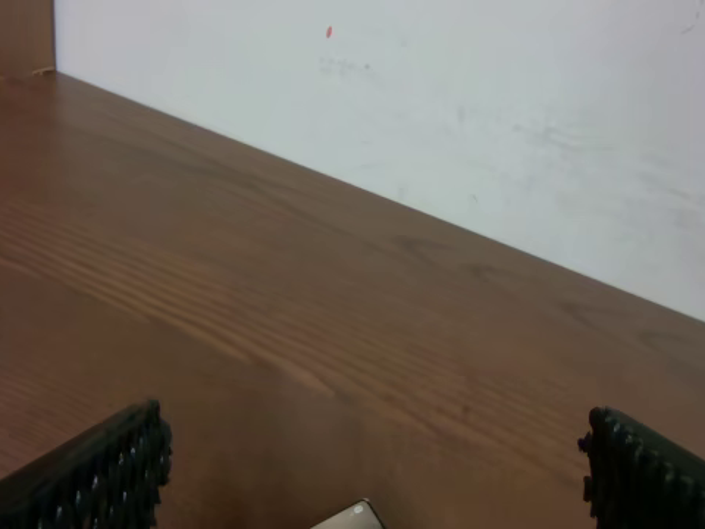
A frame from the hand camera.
The z-distance from the camera to the surface at (482, 379) is 378 millimetres.
Of the surface at (281, 240) and the surface at (519, 266), the one in front from the camera's view is the surface at (281, 240).
The range from the camera to the surface at (580, 301) is 535 millimetres.
From the viewpoint of this photo, the surface at (110, 410) is 273 millimetres away.
Relative to the camera, the surface at (134, 46) sits at a depth of 603 millimetres.
From the lens, the surface at (127, 321) is about 330 millimetres away.
The real-world distance between the surface at (127, 321) and the surface at (281, 240) is approximately 172 millimetres.
